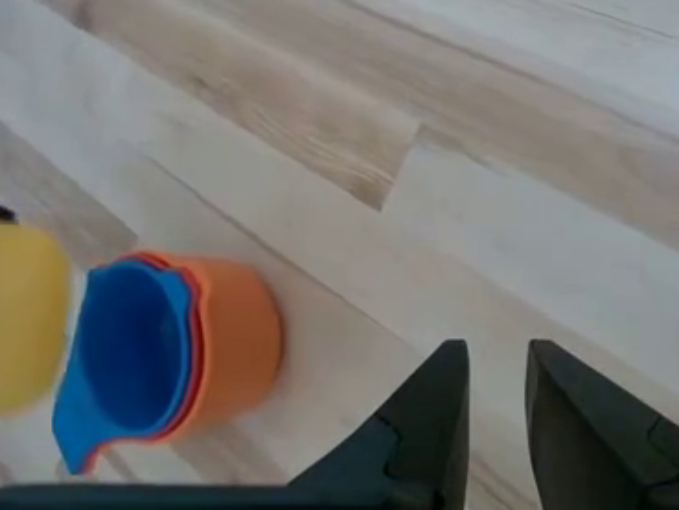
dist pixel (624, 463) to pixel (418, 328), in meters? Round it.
Around 0.20 meters.
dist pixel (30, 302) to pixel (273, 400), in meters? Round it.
Around 0.12 meters.
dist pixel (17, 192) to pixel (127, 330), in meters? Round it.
Around 0.23 meters.
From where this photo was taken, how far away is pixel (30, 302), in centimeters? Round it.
That's 22 centimeters.
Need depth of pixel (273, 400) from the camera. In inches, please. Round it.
Estimated at 12 inches.
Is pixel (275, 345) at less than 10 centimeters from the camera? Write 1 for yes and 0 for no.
0
